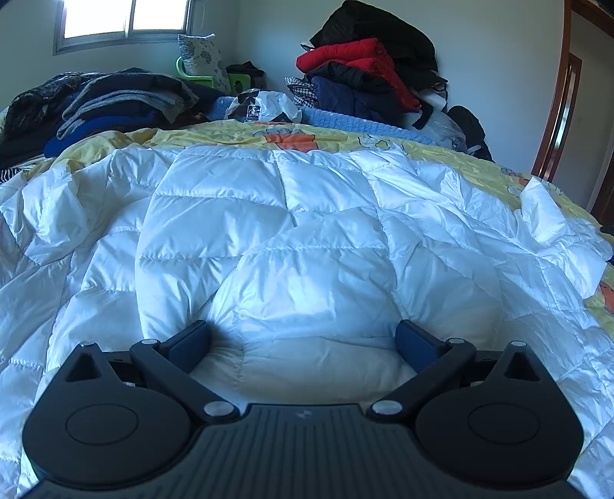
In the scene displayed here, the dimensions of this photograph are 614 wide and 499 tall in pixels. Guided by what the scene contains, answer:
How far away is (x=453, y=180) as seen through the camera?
0.290 m

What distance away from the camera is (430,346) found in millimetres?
101

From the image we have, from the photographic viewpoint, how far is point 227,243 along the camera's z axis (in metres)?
0.168

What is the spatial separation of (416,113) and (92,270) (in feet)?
5.445

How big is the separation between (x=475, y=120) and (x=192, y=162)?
6.187 ft

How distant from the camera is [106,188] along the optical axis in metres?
0.178

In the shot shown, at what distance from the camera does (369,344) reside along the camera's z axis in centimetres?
13.1

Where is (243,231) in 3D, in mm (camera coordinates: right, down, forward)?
(-38, -15, 177)

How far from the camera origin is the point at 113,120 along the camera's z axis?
373 millimetres

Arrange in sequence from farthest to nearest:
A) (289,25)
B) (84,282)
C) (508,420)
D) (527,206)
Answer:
(289,25), (527,206), (84,282), (508,420)

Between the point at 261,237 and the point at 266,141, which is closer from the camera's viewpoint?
the point at 261,237

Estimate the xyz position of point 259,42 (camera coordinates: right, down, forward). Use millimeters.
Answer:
(-367, -1822, 1930)

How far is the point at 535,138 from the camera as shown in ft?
4.434

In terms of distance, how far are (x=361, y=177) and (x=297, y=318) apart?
154 mm

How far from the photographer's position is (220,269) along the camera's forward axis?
0.153 meters

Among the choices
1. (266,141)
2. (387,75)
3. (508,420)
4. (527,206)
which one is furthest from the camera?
(387,75)

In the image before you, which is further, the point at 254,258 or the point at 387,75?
the point at 387,75

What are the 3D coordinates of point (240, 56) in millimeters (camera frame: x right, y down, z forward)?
(-562, -1787, 2080)

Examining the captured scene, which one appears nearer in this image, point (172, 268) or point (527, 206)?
point (172, 268)

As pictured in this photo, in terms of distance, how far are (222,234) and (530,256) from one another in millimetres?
260

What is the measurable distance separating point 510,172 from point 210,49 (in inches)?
75.58

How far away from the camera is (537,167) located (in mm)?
1461

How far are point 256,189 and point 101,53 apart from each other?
1949 millimetres
